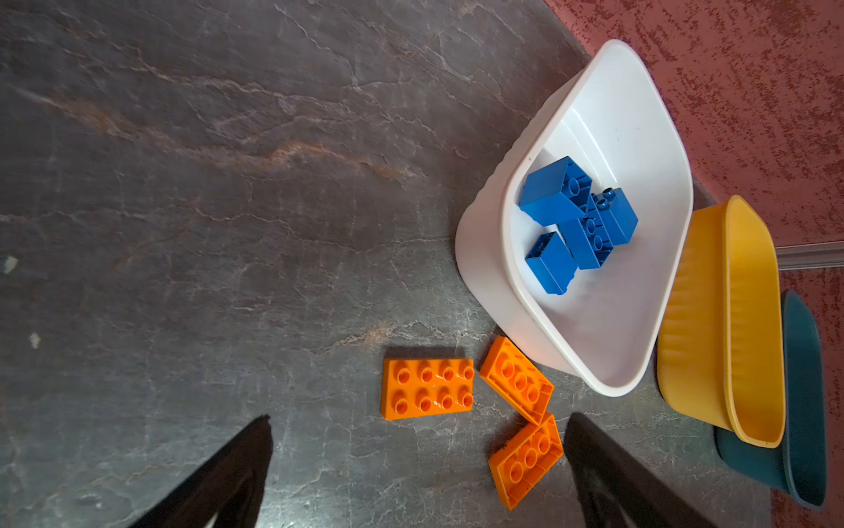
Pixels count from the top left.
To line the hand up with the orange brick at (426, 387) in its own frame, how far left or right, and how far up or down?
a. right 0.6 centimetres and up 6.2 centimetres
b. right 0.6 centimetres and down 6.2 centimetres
b. right 0.6 centimetres and down 6.2 centimetres
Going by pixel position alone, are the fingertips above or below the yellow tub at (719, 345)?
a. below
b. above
a. below
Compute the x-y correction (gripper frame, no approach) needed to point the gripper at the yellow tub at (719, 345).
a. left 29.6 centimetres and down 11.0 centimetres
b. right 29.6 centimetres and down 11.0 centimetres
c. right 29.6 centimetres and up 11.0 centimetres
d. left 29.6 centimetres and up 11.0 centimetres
b. right 29.6 centimetres and down 11.0 centimetres
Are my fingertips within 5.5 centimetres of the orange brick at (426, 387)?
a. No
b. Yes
a. No
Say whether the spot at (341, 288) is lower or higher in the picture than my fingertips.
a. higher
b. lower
a. higher
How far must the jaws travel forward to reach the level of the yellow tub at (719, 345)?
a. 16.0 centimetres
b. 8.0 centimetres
a. 16.0 centimetres
